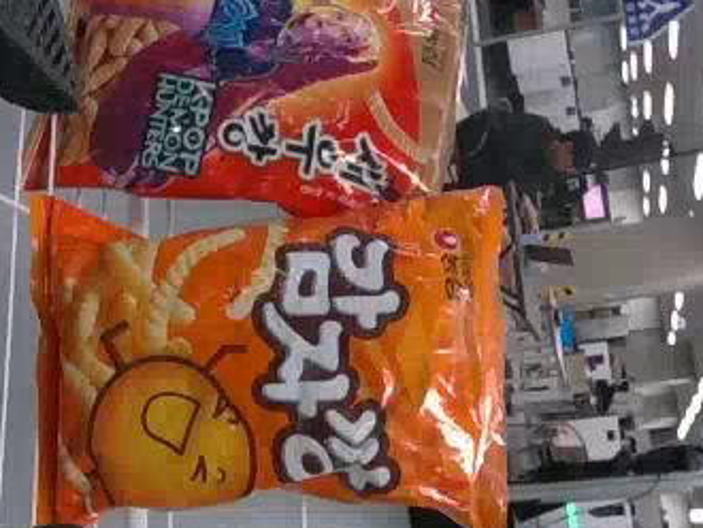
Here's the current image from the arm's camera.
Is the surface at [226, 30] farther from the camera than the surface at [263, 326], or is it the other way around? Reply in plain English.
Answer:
That's the surface at [226, 30].
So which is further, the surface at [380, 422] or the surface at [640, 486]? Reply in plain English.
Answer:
The surface at [640, 486] is farther.
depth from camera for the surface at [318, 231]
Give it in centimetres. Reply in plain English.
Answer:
It's roughly 40 cm from the lens.
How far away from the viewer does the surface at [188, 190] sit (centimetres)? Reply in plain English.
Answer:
44 cm, roughly.
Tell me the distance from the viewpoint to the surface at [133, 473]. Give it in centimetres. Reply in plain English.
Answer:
I'd estimate 38 cm.
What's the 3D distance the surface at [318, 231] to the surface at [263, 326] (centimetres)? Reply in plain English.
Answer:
About 5 cm, straight-line.
